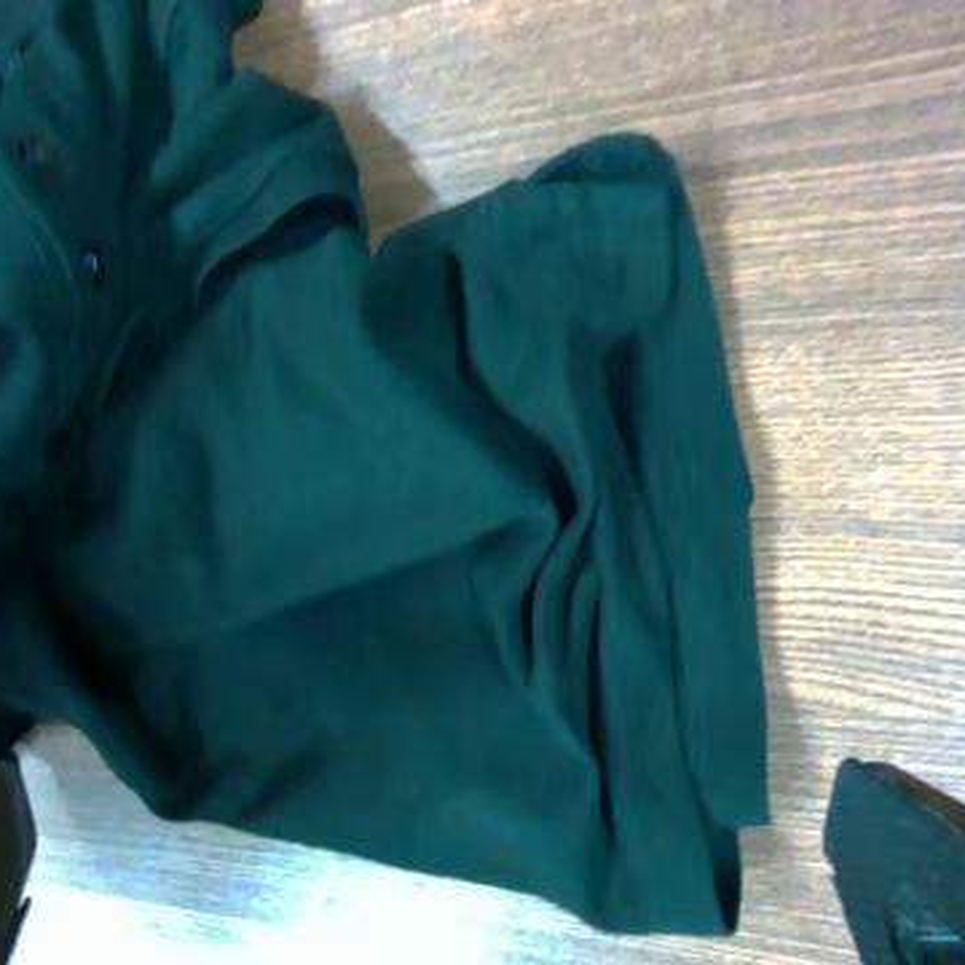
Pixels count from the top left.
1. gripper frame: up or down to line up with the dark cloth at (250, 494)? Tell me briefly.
You'd move down.
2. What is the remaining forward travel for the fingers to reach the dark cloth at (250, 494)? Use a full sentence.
Measured along the approach axis, the fingertips are short of the dark cloth at (250, 494) by 162 millimeters.
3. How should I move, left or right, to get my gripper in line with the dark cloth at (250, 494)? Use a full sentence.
With the gripper as reference, the dark cloth at (250, 494) sits to the left.
